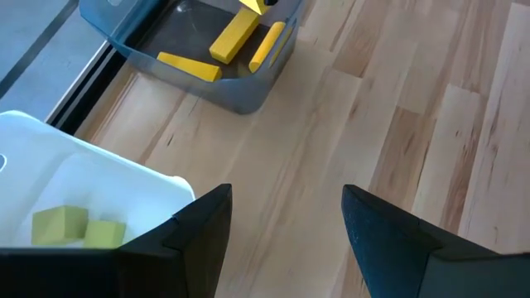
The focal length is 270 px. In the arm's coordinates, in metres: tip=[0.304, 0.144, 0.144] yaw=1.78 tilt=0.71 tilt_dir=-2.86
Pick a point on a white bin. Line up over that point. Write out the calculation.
White bin: pixel (60, 172)
Where the gripper would land: (289, 229)
Error right in the picture ≈ -0.240 m
Error up in the picture ≈ 0.058 m
Picture right, in the arm's axes = (cos(yaw), sin(yaw)) = (cos(1.78), sin(1.78)) = (-0.208, 0.978)
Picture up, in the arm's axes = (-sin(yaw), cos(yaw)) = (-0.978, -0.208)
Move = error right × picture right + error up × picture up = -0.240 × (-0.208, 0.978) + 0.058 × (-0.978, -0.208) = (-0.007, -0.247) m
New position = tip + move = (0.304, 0.144) + (-0.007, -0.247) = (0.297, -0.103) m
Distance to move = √((-0.007)² + (-0.247)²) = 0.247 m
Lined up before the move (within 0.02 m)? 0.247 ≥ 0.02, so no
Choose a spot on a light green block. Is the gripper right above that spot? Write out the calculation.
Light green block: pixel (105, 232)
Where the gripper would land: (289, 229)
Error right in the picture ≈ -0.168 m
Error up in the picture ≈ -0.003 m
Picture right, in the arm's axes = (cos(yaw), sin(yaw)) = (cos(1.78), sin(1.78)) = (-0.208, 0.978)
Picture up, in the arm's axes = (-sin(yaw), cos(yaw)) = (-0.978, -0.208)
Move = error right × picture right + error up × picture up = -0.168 × (-0.208, 0.978) + (-0.003) × (-0.978, -0.208) = (0.038, -0.164) m
New position = tip + move = (0.304, 0.144) + (0.038, -0.164) = (0.342, -0.020) m
Distance to move = √(0.038² + (-0.164)²) = 0.168 m
Lined up (within 0.02 m)? 0.168 ≥ 0.02, so no
